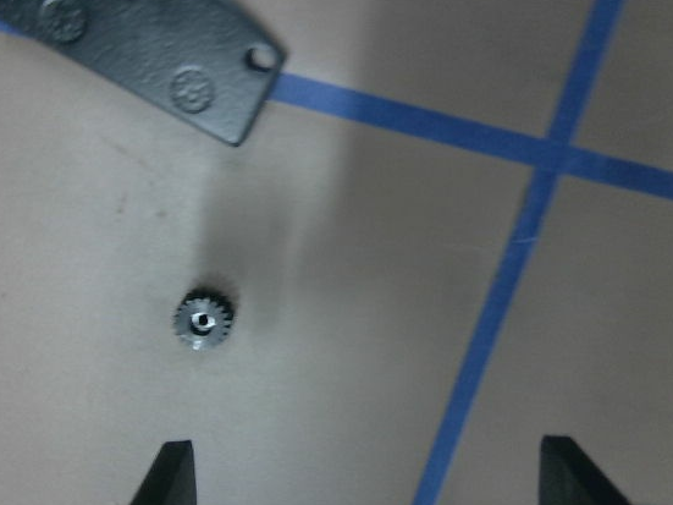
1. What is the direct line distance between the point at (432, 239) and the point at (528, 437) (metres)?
0.103 meters.
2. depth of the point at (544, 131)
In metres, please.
0.221 meters.
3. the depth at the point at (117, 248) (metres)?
0.231 meters.
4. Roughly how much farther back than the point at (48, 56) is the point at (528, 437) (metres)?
0.050 meters.
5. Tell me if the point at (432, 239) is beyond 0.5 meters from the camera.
No.
